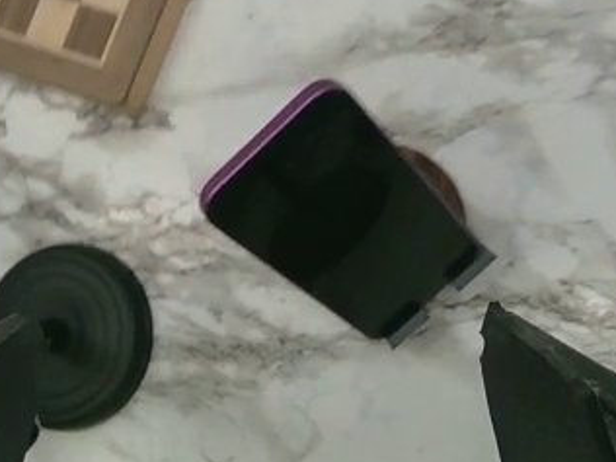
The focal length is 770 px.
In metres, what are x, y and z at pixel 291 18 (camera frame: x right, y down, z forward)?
(-0.010, -0.126, 0.454)

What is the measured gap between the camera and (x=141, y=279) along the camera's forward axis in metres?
0.46

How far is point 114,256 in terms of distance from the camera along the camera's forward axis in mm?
458

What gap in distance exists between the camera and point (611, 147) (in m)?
0.39

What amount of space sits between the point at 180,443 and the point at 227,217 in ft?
0.66

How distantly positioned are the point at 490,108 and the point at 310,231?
156 millimetres

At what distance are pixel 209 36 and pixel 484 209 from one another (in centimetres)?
19.8

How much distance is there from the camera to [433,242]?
35.8 cm

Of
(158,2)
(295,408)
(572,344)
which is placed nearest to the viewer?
(572,344)

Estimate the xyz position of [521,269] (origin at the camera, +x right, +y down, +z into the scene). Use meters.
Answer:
(0.110, 0.020, 0.396)

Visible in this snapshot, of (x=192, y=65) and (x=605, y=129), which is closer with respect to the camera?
(x=605, y=129)

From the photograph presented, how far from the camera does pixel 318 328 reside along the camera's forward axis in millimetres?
422

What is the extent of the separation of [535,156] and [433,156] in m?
0.05

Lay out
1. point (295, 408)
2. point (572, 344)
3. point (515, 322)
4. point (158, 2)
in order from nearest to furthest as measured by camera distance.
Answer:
point (515, 322)
point (572, 344)
point (295, 408)
point (158, 2)

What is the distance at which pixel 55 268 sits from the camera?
459 mm

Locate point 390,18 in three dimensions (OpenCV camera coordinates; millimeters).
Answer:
(47, -121, 436)

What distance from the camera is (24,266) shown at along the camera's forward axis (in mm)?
466

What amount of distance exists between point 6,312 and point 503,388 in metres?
0.40

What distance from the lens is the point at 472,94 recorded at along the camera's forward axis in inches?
16.41

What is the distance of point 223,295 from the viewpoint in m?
0.44

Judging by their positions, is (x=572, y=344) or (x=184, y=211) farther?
(x=184, y=211)

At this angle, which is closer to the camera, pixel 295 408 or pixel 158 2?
pixel 295 408

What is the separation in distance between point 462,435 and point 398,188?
0.15 metres
